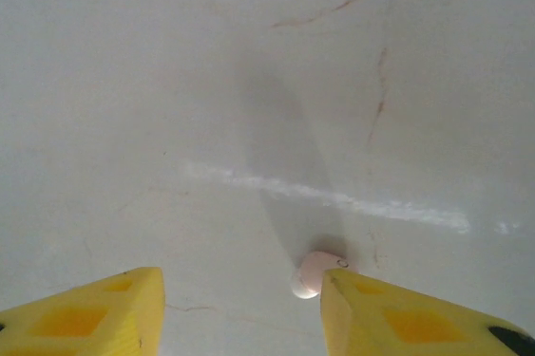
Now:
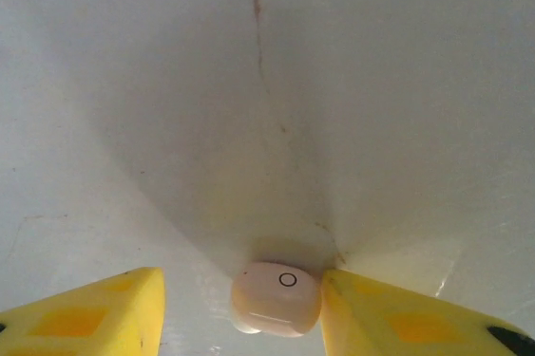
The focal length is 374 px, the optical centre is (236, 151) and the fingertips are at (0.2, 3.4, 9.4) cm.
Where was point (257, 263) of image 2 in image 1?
[313, 251]
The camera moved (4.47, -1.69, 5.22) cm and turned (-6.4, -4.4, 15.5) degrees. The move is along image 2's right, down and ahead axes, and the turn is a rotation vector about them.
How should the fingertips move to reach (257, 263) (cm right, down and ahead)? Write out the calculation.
Same point in image 1: (313, 251)
Lens distortion: small
With the camera's turn undone = (313, 251) rotated by (6.4, 4.4, -15.5) degrees = (360, 182)
Disparity in x = 360 - 257 = 103 px
Pixels from centre = 360 - 236 = 124 px
Depth = (focal length * move right - pixels from centre * move ahead) / disparity = (374 * 4.47 - 124 * 5.22) / 103 = (1671.78 - 647.28) / 103 = 1024.5 / 103 = 9.9 cm
Right of the camera = (x - centre x) * depth / focal length = (257 - 236) * 9.9 / 374 = 0.6 cm
Down from the camera = (y - centre y) * depth / focal length = (263 - 151) * 9.9 / 374 = 3.0 cm
From the fingertips = (right, down, depth) - fingertips = (0.6, 3.0, 9.9) - (0.2, 3.4, 9.4) = (0.4, -0.4, 0.5) cm
Between the fingers? maybe
